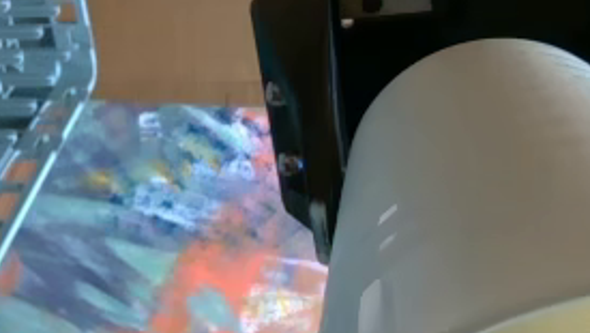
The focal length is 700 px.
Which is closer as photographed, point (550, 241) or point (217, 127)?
point (550, 241)

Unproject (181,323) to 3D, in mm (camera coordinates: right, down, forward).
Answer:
(-200, 277, 1256)

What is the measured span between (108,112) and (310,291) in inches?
17.87

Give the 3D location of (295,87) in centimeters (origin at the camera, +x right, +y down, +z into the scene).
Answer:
(0.0, -1.9, 16.2)

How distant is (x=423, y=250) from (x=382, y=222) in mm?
15

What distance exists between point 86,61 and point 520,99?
0.74 metres

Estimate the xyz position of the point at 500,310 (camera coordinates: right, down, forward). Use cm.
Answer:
(1.9, 1.3, 6.4)

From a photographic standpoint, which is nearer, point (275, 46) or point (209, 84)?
point (275, 46)

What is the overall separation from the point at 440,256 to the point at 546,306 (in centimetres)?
1.6

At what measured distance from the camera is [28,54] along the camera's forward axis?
2.339 ft

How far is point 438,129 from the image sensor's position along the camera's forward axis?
0.10 meters

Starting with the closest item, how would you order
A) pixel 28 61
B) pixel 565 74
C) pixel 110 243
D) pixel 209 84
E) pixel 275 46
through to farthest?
1. pixel 565 74
2. pixel 275 46
3. pixel 28 61
4. pixel 209 84
5. pixel 110 243

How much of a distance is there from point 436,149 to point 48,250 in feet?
3.80

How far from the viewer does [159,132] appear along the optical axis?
1026 mm

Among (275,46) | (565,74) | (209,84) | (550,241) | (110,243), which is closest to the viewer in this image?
(550,241)

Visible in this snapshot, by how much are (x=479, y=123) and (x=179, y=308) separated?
1185 millimetres

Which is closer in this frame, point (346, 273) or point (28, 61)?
point (346, 273)

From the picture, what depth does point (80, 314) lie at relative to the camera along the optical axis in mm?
1252

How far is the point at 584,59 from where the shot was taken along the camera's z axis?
18.5 centimetres

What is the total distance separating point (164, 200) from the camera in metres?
1.10

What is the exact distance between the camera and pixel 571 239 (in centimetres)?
6.8

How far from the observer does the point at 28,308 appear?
1245 millimetres

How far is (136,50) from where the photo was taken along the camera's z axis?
95.0cm
